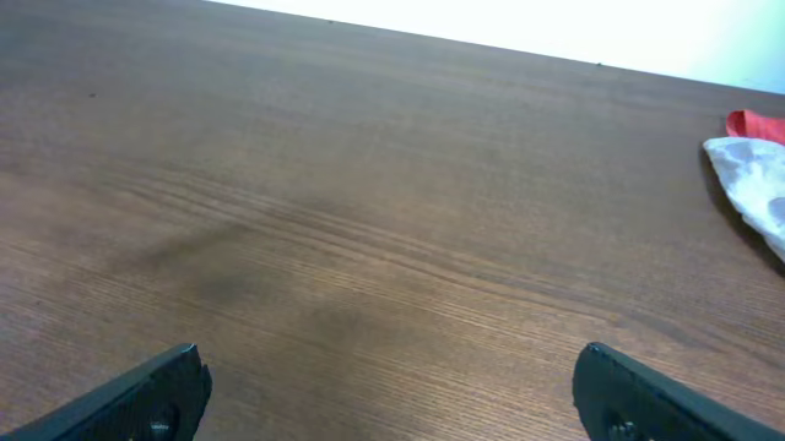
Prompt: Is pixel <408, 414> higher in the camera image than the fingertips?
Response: No.

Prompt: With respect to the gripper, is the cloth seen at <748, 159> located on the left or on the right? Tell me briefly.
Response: right

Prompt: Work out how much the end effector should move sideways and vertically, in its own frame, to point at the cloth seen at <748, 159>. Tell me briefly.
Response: Go 0.311 m to the right and 0.024 m down.

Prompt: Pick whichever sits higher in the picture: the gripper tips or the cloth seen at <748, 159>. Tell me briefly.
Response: In the picture, the cloth seen at <748, 159> appears higher than the gripper tips.

